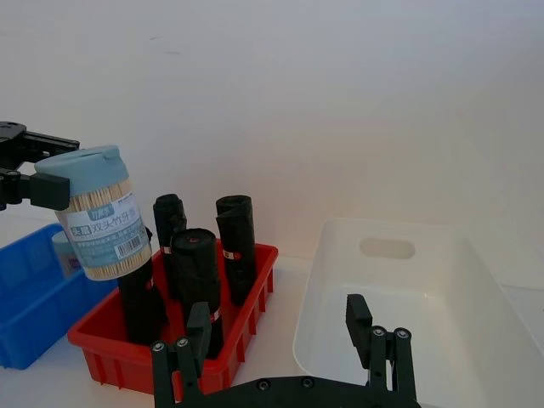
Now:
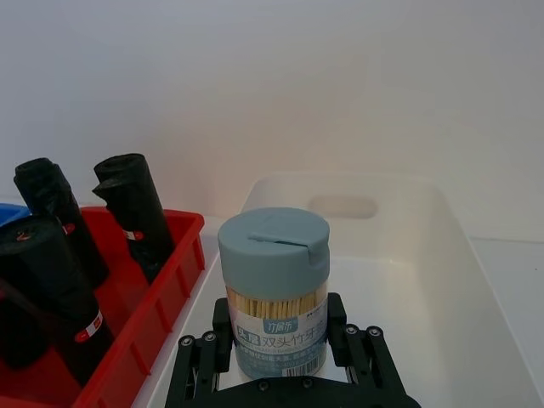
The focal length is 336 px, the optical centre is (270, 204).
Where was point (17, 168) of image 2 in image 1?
[157, 199]
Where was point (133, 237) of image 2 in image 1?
[232, 257]
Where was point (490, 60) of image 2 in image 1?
[498, 148]
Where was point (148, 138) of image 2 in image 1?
[230, 187]
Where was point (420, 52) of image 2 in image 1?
[447, 139]
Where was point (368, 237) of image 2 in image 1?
[407, 274]
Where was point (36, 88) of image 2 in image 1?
[149, 144]
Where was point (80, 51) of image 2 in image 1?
[192, 121]
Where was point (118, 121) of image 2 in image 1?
[209, 173]
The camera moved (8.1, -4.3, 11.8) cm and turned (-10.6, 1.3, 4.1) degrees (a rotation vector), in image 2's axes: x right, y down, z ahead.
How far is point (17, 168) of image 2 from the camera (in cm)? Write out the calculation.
Same point in image 1: (157, 199)
Lens distortion: small
Corrected for the turn = (157, 199) rotated by (10.6, -1.3, -4.1) degrees = (144, 144)
Shift in x = 144 - 17 = 127 px
Pixels from centre = 144 - 270 = -126 px
Depth = (focal length * move right - pixels from centre * move ahead) / shift = (336 * 8.1 - (-126) * 11.8) / 127 = (2721.6 - (-1486.8)) / 127 = 4208.4 / 127 = 33.1 cm
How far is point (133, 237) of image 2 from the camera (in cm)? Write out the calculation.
Same point in image 1: (232, 257)
Lens distortion: small
Corrected for the turn = (232, 257) rotated by (10.6, -1.3, -4.1) degrees = (226, 197)
Shift in x = 226 - 133 = 93 px
Pixels from centre = 226 - 270 = -44 px
Depth = (focal length * move right - pixels from centre * move ahead) / shift = (336 * 8.1 - (-44) * 11.8) / 93 = (2721.6 - (-519.2)) / 93 = 3240.8 / 93 = 34.8 cm
